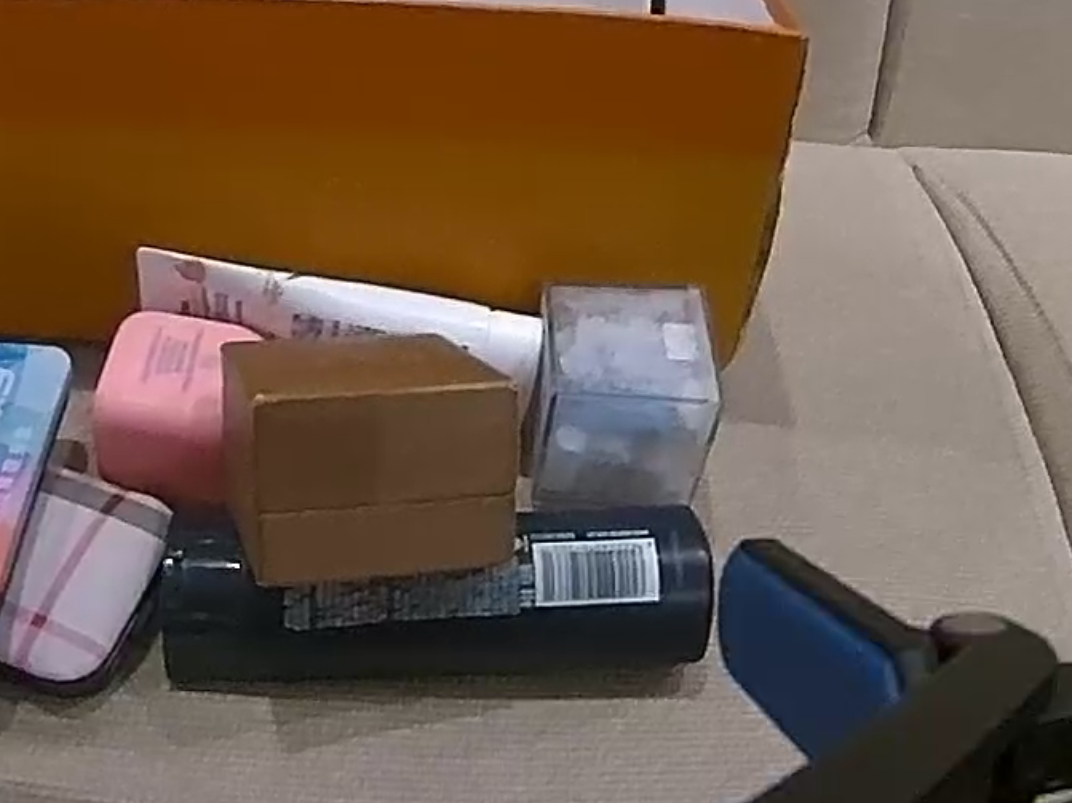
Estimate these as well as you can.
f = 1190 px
If the brown box near (x=371, y=457) were picked up and set down at the dark bottle, which way would it have moved across the image: left or right? -> right
Which horizontal direction in the frame leads the orange box near (x=371, y=47) to the dark bottle? -> right
Is the brown box near (x=371, y=457) wider than 0.032 m across? Answer yes or no. -> Yes.
Which direction in the image, down or up, should the dark bottle be moved toward the orange box near (x=371, y=47)? -> up
